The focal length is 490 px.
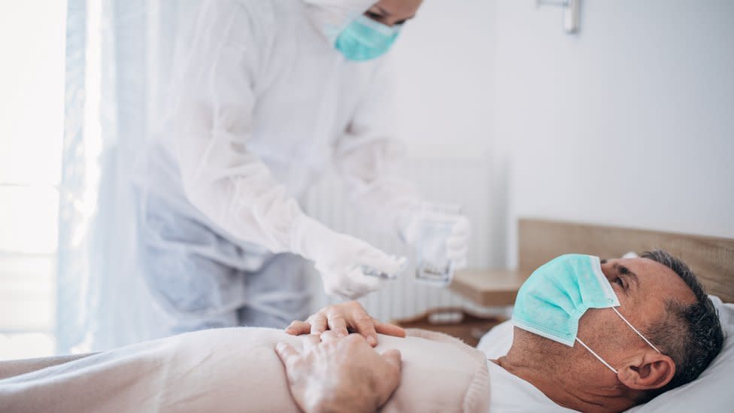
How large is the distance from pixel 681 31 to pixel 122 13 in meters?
1.40

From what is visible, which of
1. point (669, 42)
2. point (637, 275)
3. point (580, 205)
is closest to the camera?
point (637, 275)

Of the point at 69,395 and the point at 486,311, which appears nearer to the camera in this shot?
the point at 69,395

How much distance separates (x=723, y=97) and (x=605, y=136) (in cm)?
38

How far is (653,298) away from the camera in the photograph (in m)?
0.95

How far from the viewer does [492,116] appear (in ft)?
8.07

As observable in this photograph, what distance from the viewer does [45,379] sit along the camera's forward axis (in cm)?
72

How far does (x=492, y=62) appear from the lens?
234 cm

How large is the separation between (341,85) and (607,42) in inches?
31.7

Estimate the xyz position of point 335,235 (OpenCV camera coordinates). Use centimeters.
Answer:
(-7, 7, 110)

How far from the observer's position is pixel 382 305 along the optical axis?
2383 mm

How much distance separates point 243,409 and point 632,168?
3.99ft

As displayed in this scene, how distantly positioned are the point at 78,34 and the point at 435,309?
183cm

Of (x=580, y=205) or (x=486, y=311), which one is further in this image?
(x=486, y=311)

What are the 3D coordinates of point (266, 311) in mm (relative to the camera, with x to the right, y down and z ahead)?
(-312, 325, 1508)

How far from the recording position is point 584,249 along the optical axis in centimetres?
149

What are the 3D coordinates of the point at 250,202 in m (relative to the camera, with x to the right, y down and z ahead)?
(-0.26, -0.01, 1.08)

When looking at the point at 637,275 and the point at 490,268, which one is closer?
the point at 637,275

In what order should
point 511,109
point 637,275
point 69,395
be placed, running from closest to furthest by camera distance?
point 69,395 < point 637,275 < point 511,109

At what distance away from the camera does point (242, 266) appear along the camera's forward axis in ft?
4.76

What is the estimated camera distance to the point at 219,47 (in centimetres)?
113

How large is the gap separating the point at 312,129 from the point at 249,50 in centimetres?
30

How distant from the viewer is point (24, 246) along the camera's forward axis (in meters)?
1.18
